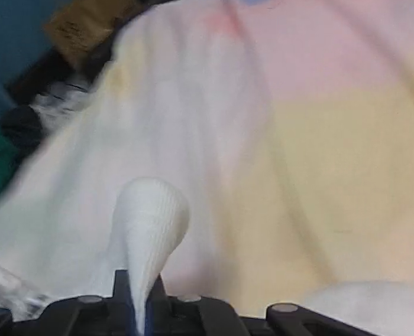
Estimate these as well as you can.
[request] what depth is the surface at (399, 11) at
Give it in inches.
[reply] 12.5 in
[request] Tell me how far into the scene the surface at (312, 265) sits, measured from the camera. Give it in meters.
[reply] 0.190 m
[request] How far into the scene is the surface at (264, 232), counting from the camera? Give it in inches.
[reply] 8.6 in
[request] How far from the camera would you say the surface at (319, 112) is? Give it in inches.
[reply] 10.6 in
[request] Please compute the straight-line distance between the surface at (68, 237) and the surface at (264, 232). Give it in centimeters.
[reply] 15.1 cm
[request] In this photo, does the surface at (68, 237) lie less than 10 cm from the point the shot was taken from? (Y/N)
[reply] N
